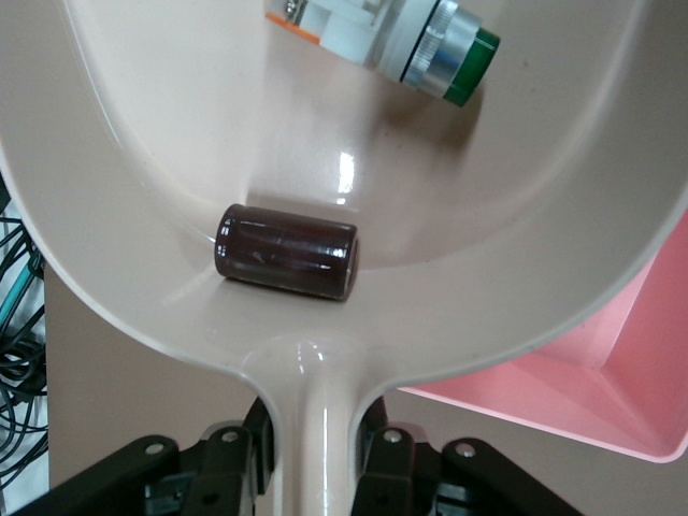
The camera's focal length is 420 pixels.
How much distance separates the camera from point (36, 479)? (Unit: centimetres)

Looks like 53.1 centimetres.

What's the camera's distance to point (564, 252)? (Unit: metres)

It's roughly 0.146 metres from the lens.

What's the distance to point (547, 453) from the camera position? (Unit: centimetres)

Its depth is about 40.0 centimetres.

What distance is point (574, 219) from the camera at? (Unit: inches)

The depth is 5.9 inches.

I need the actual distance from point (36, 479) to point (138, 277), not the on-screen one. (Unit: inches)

About 22.4 inches.

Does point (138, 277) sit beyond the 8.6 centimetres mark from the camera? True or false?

true

